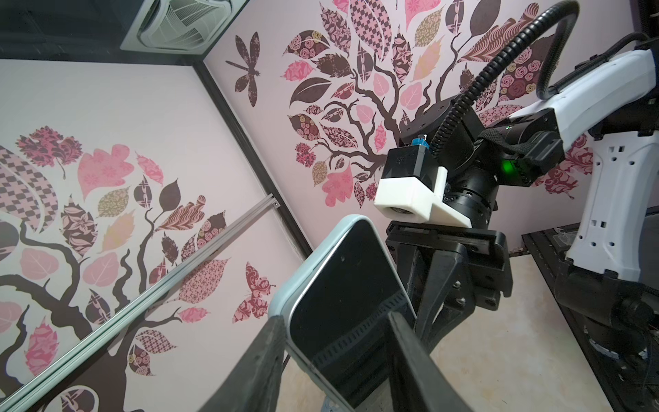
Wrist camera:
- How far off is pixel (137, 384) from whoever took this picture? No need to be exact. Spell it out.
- nineteen inches
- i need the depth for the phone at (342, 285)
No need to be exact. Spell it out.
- five inches
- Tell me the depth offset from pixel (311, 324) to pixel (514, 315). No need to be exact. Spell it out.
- fifteen inches
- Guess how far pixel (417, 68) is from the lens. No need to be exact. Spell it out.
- twenty-four inches
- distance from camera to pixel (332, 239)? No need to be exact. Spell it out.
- five inches
